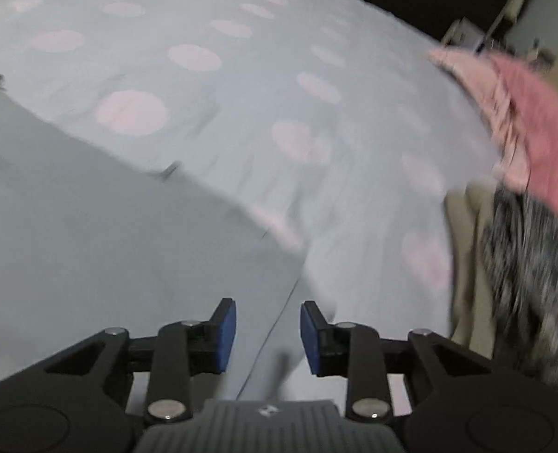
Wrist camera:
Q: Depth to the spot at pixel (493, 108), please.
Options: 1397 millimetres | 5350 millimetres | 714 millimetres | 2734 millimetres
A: 714 millimetres
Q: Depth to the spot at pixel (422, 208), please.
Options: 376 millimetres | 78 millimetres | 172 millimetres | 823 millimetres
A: 376 millimetres
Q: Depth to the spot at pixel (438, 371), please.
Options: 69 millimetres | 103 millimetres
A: 69 millimetres
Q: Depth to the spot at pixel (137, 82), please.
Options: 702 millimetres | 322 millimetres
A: 322 millimetres
